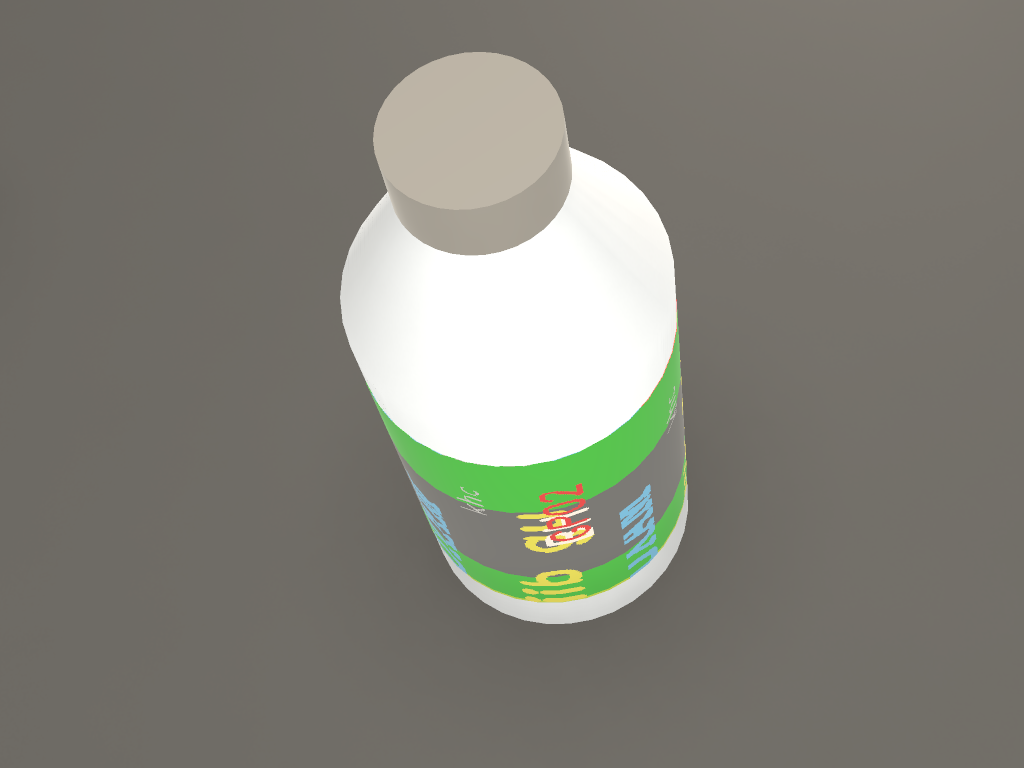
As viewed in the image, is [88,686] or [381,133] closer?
[381,133]

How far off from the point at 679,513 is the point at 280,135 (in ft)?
0.539

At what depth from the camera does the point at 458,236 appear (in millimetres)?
241

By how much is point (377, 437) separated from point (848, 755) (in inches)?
5.31

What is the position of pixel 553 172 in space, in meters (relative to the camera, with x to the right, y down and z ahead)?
(0.006, -0.032, 0.238)

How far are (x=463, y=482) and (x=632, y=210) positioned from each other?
0.060 meters

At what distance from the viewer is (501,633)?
0.358 metres

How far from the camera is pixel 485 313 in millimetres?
255

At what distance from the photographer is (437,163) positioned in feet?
0.783

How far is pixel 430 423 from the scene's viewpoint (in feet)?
0.890

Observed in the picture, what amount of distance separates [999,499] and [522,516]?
0.408 feet

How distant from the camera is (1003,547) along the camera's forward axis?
353mm

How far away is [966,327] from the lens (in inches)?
14.94

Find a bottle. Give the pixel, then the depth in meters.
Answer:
(521, 343), 0.258 meters

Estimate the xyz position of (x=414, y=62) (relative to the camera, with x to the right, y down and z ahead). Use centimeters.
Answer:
(-2.7, -9.1, 43.9)

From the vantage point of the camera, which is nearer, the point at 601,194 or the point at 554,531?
the point at 601,194

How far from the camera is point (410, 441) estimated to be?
288 millimetres

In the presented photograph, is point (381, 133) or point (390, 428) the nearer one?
point (381, 133)
